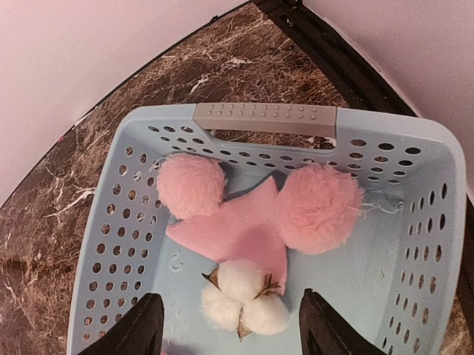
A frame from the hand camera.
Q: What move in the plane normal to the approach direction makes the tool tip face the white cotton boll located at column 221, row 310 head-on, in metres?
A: left: 0.007, then down: 0.072
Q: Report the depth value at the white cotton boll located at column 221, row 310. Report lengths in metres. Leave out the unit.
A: 0.168
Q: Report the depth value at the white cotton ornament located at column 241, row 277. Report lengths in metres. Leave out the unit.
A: 0.163
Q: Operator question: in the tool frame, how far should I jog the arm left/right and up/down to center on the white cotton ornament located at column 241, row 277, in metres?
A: right: 0.007, then down: 0.044
